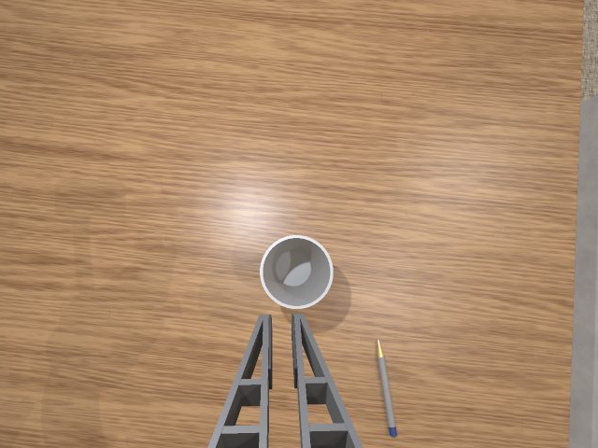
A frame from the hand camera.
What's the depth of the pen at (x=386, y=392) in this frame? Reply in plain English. Approximately 46cm.
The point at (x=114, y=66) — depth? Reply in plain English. About 49cm.
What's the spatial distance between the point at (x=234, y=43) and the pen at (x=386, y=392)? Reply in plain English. Straight line: 51cm.
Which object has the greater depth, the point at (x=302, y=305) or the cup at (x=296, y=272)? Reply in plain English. The cup at (x=296, y=272) is further away.
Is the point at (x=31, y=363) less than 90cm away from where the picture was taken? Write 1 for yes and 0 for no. 1
